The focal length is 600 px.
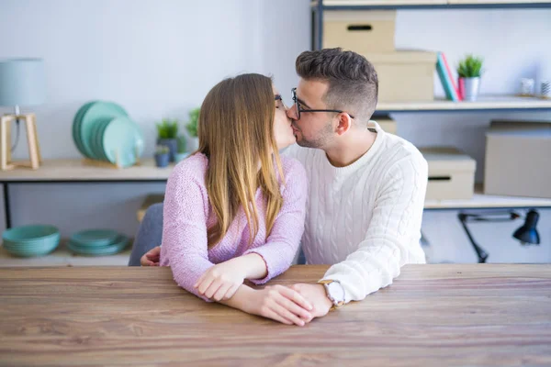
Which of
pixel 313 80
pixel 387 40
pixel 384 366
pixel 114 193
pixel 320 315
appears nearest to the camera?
pixel 384 366

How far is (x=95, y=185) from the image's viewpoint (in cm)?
335

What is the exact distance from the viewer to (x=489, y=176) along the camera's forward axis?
2955 millimetres

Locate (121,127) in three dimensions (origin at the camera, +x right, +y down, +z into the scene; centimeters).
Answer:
(-78, -28, 303)

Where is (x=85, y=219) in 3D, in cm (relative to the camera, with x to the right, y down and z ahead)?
(-107, 21, 339)

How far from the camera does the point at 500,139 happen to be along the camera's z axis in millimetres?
2889

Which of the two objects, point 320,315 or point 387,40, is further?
point 387,40

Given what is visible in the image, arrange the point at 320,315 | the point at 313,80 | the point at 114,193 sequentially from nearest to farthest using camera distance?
the point at 320,315 → the point at 313,80 → the point at 114,193

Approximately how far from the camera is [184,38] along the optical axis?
10.3 feet

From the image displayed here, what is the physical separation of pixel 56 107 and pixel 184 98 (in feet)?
2.25

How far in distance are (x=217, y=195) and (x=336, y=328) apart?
0.53 meters

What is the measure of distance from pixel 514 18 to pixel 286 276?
7.65 feet

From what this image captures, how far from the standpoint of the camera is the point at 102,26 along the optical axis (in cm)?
313

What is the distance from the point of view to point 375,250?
55.6 inches

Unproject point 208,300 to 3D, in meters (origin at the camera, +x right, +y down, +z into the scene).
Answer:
(-0.14, 0.24, 1.25)

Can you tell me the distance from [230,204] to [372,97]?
575 millimetres

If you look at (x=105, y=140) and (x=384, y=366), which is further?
(x=105, y=140)

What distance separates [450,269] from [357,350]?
0.46 metres

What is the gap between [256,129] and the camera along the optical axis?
1575 millimetres

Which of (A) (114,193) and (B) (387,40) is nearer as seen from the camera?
(B) (387,40)

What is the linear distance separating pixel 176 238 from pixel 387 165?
65 cm

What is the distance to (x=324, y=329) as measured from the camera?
3.67 feet

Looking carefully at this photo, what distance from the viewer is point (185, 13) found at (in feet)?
10.2
